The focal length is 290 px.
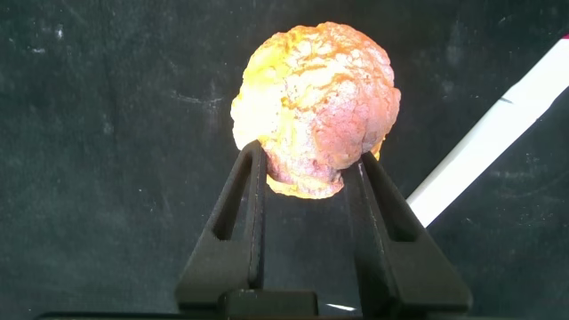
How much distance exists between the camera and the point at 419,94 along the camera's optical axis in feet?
0.47

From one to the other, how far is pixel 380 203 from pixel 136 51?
5.39 inches

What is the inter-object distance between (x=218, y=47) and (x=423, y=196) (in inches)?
5.23

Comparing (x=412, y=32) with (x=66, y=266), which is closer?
(x=412, y=32)

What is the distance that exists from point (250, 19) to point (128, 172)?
116 millimetres

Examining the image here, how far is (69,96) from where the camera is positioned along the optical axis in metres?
0.16

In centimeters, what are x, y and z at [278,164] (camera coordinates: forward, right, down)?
(11.3, -0.2, 0.0)

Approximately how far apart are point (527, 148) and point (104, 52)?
0.742 feet

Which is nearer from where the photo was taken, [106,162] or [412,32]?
[412,32]

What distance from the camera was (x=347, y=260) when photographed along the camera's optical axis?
192 millimetres

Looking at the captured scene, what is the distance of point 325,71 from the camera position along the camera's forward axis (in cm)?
10.2

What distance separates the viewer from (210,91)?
0.494ft

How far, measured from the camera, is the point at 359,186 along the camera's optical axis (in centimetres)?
9.9

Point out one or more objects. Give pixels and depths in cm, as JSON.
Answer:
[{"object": "white marker", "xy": [493, 141], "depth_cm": 14.0}, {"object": "orange pastry", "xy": [313, 106], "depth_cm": 10.1}]

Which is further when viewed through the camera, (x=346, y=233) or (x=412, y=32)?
(x=346, y=233)

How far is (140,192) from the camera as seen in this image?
0.18 meters

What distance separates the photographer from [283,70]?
0.351ft

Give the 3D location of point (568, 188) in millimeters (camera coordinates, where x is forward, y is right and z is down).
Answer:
(158, 158, 14)
